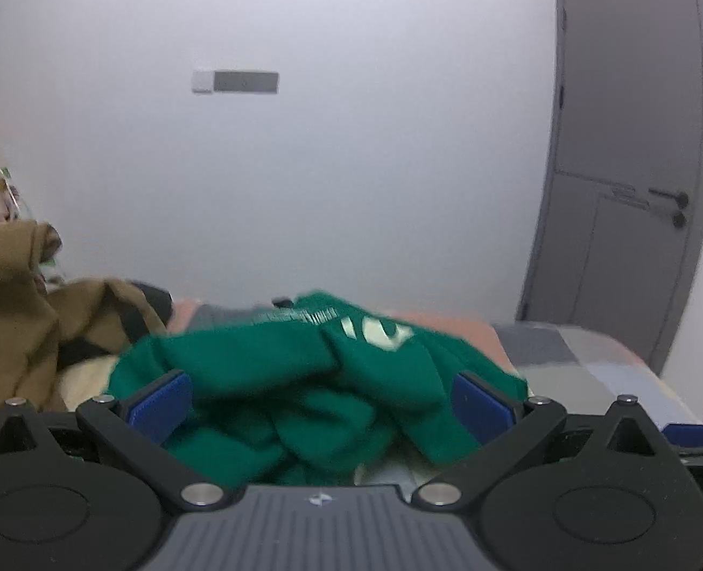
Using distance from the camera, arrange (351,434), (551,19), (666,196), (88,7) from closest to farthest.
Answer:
(351,434) < (666,196) < (88,7) < (551,19)

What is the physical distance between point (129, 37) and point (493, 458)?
187.6 centimetres

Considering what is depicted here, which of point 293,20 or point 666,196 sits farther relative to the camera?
point 293,20

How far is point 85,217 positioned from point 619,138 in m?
2.256

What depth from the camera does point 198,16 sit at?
128.6 cm

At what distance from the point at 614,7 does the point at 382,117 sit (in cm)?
114.6

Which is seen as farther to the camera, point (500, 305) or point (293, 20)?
point (500, 305)

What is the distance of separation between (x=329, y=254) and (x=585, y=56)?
4.804ft

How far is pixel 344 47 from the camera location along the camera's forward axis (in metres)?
1.423

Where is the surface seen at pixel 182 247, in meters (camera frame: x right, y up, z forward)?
(-0.735, 0.169, 1.629)

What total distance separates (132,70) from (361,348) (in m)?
1.624

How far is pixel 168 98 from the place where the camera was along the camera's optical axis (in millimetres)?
1395

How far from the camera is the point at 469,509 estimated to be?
5.9 cm

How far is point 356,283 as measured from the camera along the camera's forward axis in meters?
1.793

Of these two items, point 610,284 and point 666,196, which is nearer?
point 666,196

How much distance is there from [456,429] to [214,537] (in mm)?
392

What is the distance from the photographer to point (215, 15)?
1.297 m

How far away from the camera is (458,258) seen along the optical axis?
1.806 meters

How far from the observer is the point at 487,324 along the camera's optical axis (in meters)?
0.754

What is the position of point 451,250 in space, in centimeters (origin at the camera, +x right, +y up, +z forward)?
(46.0, 16.0, 178.8)

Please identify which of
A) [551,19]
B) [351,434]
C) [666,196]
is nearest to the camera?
[351,434]

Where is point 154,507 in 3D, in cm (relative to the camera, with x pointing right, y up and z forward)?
(-3.1, -3.6, 5.1)

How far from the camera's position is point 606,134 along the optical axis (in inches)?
49.56
